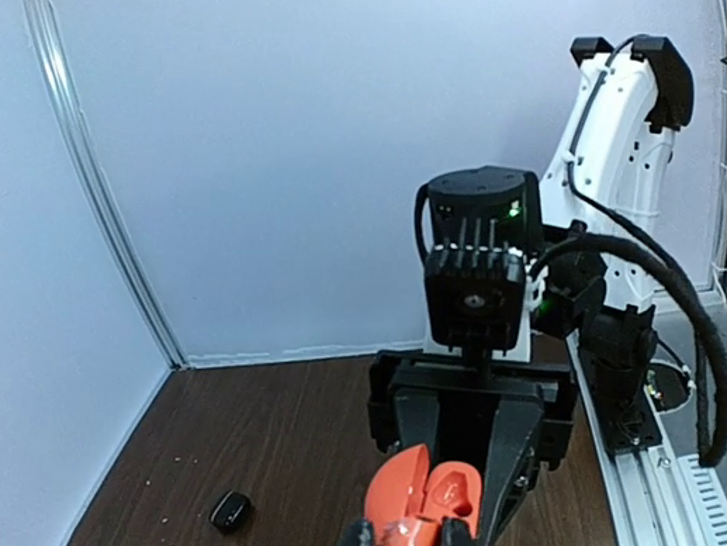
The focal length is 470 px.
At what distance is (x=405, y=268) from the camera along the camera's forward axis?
2.396ft

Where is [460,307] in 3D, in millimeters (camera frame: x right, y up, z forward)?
(35, -12, 167)

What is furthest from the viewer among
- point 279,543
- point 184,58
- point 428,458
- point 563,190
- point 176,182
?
point 176,182

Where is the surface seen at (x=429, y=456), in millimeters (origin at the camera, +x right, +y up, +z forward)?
(26, -73, 178)

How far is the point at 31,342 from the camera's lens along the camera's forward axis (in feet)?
1.915

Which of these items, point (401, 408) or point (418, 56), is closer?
point (401, 408)

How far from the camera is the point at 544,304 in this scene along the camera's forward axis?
0.977 ft

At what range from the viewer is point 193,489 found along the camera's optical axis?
0.575 metres

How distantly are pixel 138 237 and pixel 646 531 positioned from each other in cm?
87.6

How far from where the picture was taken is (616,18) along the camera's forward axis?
0.501m

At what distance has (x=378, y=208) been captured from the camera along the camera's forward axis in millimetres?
695

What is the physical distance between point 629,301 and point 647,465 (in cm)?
18.6

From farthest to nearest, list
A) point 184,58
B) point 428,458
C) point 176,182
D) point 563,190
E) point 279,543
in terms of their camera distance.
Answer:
1. point 176,182
2. point 184,58
3. point 279,543
4. point 563,190
5. point 428,458

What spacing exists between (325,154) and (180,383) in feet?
1.592

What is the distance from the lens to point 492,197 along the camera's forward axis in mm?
241

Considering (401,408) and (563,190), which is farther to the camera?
(563,190)

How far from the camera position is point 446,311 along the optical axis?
0.171m

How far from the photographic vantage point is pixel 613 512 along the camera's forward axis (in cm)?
39.0

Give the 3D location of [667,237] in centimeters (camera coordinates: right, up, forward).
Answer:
(46.7, 6.0, 62.6)

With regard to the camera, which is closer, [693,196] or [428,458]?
[428,458]

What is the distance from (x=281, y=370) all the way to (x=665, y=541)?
2.010ft

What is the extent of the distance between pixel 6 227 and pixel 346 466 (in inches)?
23.48

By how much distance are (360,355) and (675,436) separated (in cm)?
48.4
